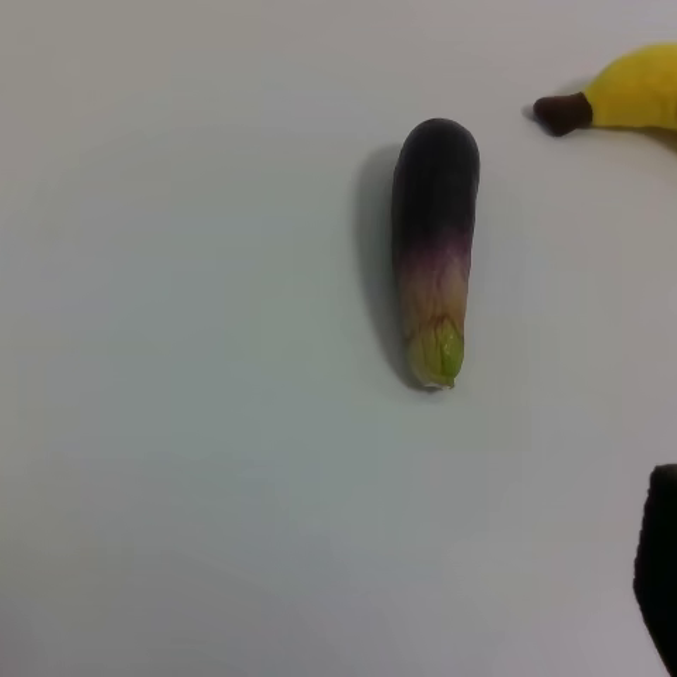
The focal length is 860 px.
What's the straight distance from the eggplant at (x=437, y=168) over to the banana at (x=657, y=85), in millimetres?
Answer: 148 mm
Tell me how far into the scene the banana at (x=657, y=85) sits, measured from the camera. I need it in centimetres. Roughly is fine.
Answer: 48 cm
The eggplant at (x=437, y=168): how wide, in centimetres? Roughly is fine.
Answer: 4 cm
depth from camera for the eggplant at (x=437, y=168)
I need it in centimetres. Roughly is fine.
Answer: 44 cm
